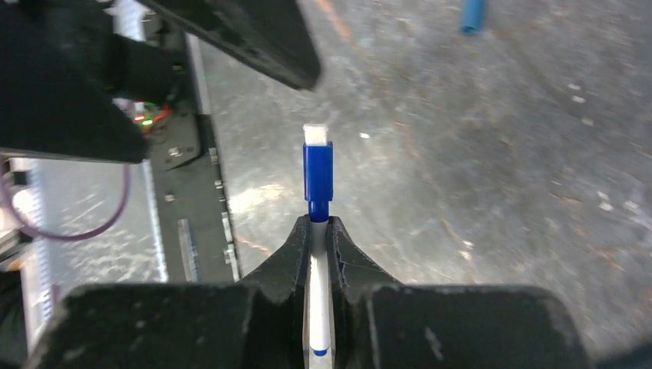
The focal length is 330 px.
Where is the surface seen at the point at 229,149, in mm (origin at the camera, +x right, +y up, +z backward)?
(-95, 36, -334)

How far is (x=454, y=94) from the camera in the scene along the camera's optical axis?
0.22 m

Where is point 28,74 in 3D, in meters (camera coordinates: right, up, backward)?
(-0.093, 0.035, -0.103)

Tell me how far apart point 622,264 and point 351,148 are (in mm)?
176

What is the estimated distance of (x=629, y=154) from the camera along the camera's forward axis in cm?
17.3

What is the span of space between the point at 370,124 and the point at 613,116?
0.465 ft

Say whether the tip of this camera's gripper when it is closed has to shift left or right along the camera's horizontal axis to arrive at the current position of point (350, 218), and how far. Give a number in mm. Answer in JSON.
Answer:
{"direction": "right", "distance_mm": 23}

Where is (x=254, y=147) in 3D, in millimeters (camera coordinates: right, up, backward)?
(-66, 36, -315)

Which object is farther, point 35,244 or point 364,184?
point 35,244

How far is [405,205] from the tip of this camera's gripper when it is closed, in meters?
0.11

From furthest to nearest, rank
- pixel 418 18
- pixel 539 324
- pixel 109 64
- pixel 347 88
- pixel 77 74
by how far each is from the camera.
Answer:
pixel 109 64
pixel 347 88
pixel 418 18
pixel 77 74
pixel 539 324

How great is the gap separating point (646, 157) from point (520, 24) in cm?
10.0

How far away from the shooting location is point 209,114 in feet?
1.15

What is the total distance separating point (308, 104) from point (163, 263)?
0.26 metres

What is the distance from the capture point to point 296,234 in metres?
0.12

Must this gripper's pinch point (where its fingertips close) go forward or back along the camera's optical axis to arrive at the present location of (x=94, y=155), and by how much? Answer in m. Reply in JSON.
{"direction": "back", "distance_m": 0.035}

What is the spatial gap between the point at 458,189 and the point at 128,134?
18.9 centimetres

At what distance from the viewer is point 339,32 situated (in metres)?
0.27

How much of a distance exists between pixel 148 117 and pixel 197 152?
0.314ft

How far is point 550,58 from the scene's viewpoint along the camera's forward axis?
0.19 m

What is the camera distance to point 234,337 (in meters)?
0.03

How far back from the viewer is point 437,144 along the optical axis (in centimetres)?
22.6

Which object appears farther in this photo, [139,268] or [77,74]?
[139,268]

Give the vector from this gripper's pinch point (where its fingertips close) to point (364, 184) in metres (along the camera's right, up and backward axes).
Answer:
(0.032, 0.017, -0.106)

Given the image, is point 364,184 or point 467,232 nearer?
point 467,232

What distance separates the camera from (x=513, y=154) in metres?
0.20

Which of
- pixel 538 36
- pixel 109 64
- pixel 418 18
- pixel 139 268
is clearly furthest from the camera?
pixel 139 268
